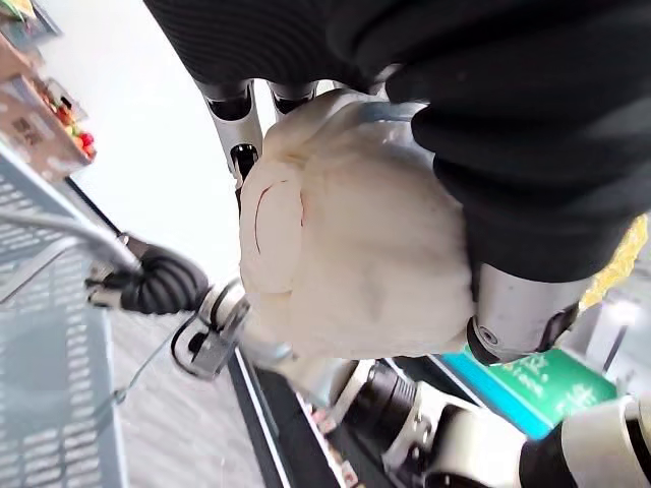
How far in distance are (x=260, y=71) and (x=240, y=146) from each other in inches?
2.19

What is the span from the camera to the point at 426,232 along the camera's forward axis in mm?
79

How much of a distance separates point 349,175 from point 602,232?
0.180ft

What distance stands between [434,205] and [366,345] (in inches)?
1.89

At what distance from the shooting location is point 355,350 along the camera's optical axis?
10.3 centimetres

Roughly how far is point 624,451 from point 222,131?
0.784ft

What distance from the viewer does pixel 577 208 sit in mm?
56

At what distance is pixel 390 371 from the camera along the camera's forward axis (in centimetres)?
28.1

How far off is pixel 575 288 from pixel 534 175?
0.113 ft

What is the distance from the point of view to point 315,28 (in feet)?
0.223

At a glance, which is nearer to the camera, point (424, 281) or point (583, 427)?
point (424, 281)

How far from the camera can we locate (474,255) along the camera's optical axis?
78mm

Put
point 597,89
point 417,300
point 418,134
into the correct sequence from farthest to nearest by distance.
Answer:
point 417,300
point 418,134
point 597,89

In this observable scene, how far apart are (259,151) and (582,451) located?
0.747 feet

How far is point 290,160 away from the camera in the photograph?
0.302 feet

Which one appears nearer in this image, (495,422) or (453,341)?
(453,341)

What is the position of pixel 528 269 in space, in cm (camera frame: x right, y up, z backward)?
(4.4, -0.4, -7.0)

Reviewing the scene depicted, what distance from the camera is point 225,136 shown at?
0.130 m

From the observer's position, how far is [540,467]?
0.609ft

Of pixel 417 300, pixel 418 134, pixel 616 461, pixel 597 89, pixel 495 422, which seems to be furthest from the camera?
pixel 495 422

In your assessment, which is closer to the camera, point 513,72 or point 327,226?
point 513,72

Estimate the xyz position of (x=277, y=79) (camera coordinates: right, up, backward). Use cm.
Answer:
(-1.6, 4.9, -8.6)

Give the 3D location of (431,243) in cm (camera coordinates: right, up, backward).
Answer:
(2.5, 0.3, -8.0)
